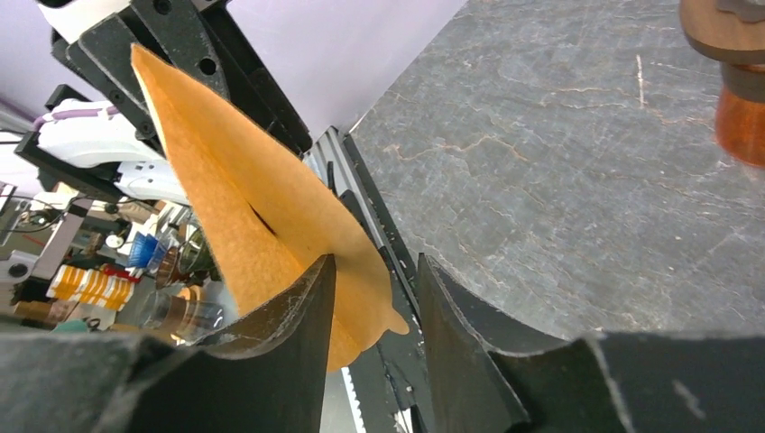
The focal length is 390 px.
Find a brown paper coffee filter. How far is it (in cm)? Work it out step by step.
Location: (237, 170)
Endpoints: (202, 226), (308, 168)
Apparent span = sqrt((308 - 202)**2 + (226 - 168)**2) = 121 px
Actual span ~ 4.3 cm
Depth = focal length * actual span / apparent span = 390 * 4.3 / 121 = 13.9 cm
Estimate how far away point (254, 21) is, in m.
0.63
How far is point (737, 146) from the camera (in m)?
0.29
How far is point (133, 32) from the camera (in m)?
0.17
